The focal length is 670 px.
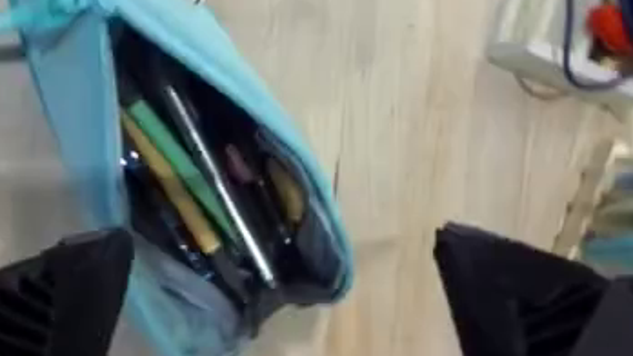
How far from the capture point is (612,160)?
0.47m

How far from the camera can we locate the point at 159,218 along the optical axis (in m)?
0.34

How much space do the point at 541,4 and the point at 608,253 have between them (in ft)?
0.53

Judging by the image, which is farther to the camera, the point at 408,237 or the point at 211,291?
the point at 408,237

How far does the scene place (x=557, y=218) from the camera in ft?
1.56

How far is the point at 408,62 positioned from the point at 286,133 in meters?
0.16

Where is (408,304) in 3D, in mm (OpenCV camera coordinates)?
(59, 83, 435)

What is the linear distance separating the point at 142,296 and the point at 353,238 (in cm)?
16.0

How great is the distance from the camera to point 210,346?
0.32 metres

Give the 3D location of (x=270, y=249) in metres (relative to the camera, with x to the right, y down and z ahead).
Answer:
(-0.026, 0.040, 0.364)

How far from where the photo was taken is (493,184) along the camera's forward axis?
17.79 inches

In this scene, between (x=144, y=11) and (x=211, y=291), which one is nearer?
(x=144, y=11)

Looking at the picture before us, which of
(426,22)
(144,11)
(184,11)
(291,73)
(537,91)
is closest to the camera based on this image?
(144,11)

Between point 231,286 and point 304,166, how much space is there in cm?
9.3

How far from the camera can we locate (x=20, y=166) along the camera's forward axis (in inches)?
13.41

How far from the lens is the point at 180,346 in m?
0.30

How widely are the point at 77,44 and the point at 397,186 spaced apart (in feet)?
0.72

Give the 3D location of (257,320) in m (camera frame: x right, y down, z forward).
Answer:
(-0.032, 0.076, 0.352)

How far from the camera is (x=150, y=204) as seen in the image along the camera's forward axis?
33.6 centimetres

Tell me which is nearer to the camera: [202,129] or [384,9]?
[202,129]

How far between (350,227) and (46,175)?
0.18 m

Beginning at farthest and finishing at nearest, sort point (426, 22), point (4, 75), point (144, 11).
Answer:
point (426, 22) → point (4, 75) → point (144, 11)

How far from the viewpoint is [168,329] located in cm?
29.9
